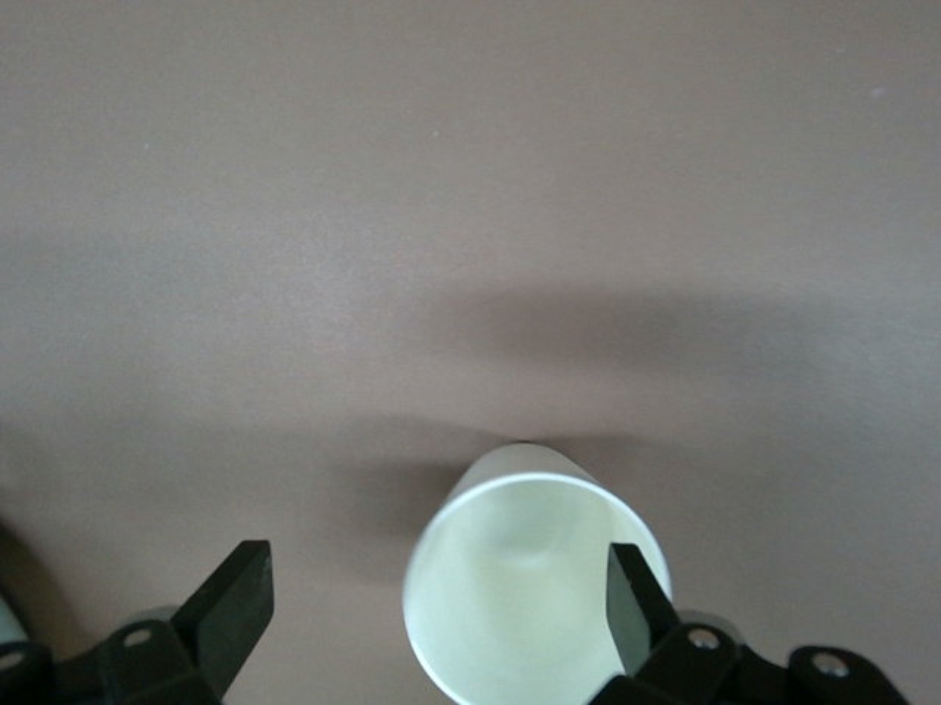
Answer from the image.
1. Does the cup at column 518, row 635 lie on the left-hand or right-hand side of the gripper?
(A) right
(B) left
(A) right
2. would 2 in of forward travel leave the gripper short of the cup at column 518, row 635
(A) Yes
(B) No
(B) No
